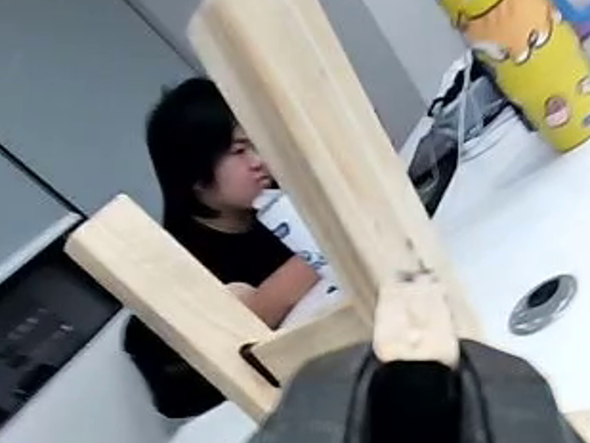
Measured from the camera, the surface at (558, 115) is 0.574 m away.
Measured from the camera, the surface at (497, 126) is 0.904 m away.
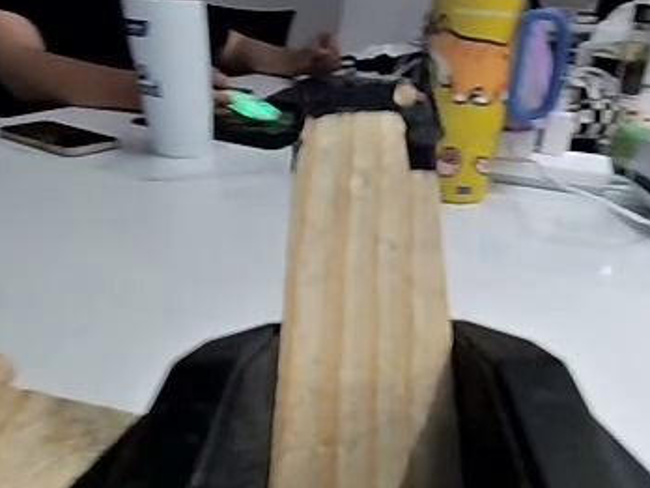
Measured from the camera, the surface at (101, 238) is 0.480 m away.
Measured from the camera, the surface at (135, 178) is 0.627 m away.
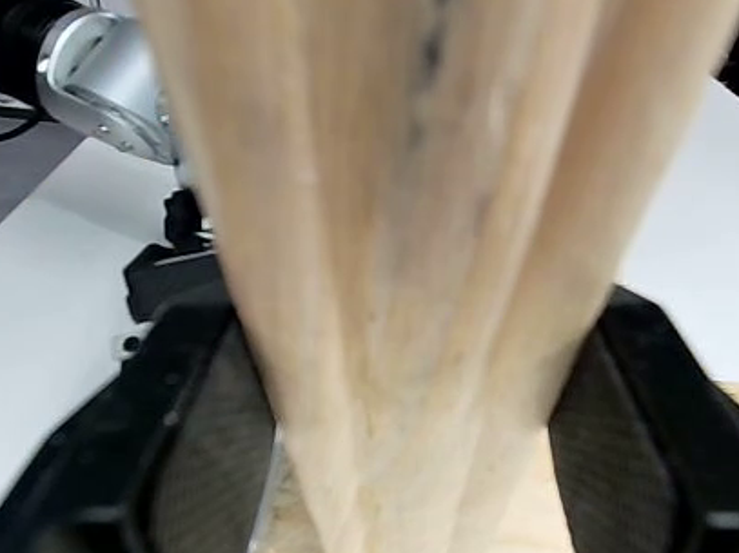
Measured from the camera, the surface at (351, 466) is 0.089 m away.
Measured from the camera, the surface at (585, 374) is 0.068 m away.
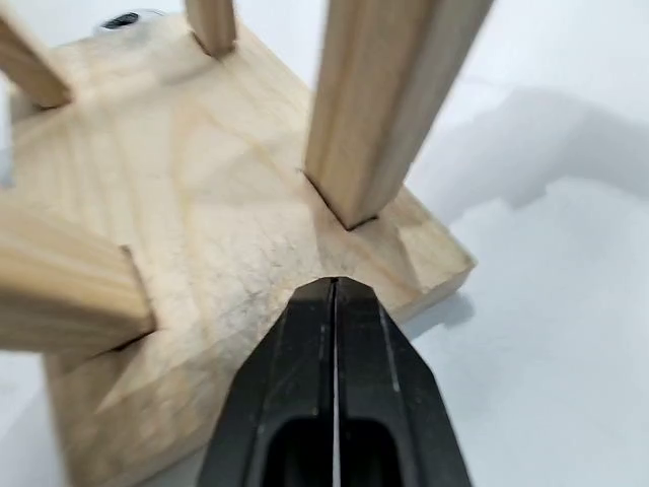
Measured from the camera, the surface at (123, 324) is 0.084 m away.
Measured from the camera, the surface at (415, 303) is 0.107 m away.
